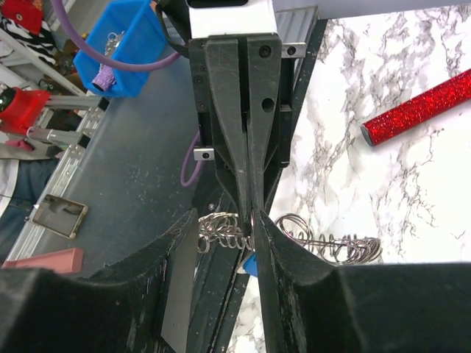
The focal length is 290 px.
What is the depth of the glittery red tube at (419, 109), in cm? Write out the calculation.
Real size ~ 3.6 cm
Edge pixels: (414, 97), (425, 120)
Size in pixels = sqrt((425 - 414)**2 + (120 - 97)**2) = 25 px
Depth = focal length * real size / size in pixels = 290 * 3.6 / 25 = 41.8 cm
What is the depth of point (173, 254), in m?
0.090
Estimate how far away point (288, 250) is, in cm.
9.2
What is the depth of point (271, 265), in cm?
8.3
